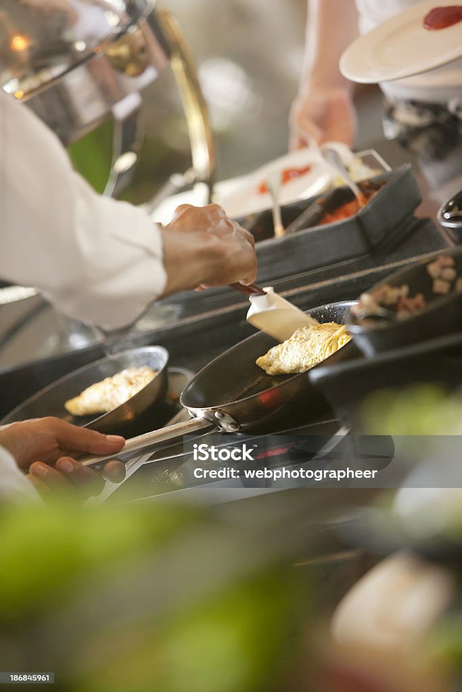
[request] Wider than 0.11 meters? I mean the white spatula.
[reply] no
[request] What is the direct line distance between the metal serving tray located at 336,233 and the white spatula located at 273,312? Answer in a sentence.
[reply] My estimate is 0.31 meters.
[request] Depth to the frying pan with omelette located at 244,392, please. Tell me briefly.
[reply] Around 1.48 meters.
